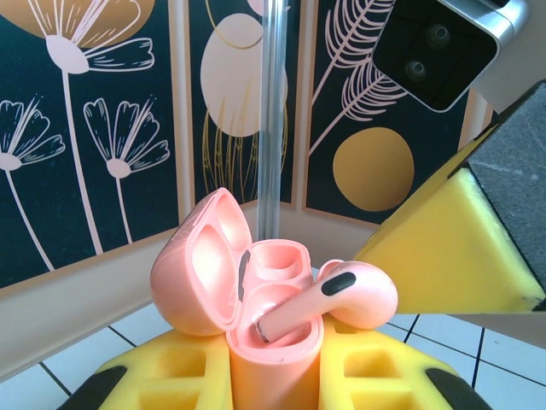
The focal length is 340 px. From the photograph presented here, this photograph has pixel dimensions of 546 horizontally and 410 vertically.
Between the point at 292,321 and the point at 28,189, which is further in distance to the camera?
the point at 28,189

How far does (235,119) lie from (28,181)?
0.414m

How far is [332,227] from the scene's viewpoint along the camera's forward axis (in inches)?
31.47

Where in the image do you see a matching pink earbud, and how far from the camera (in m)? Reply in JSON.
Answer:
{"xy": [341, 295], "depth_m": 0.072}

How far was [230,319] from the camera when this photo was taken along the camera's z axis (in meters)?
0.077

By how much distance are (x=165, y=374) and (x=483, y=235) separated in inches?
3.00

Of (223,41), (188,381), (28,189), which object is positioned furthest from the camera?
(223,41)

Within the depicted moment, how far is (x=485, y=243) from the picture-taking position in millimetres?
73

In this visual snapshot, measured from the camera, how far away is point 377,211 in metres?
0.726

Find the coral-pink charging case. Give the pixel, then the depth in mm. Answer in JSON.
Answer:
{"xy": [274, 363], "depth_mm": 68}

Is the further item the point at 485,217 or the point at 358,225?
the point at 358,225

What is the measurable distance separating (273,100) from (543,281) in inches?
30.37

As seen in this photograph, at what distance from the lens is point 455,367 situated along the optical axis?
487 millimetres

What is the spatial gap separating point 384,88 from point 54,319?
700 mm

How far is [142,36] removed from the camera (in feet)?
1.735

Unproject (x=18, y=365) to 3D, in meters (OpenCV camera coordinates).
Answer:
(-0.359, 0.224, 0.474)

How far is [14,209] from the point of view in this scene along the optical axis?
0.437 metres

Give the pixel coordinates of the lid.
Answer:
[200,266]

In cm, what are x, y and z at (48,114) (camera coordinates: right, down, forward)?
(-29.8, -12.4, 44.6)

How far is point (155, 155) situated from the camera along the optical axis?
594 mm
